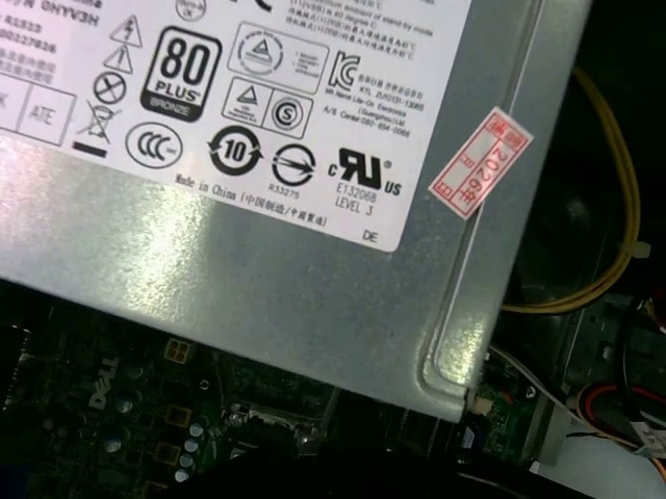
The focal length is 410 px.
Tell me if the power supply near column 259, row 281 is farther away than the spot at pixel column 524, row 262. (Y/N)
N
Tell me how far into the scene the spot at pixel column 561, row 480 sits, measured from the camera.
21.0 cm
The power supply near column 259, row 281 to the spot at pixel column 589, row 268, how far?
20.8 cm
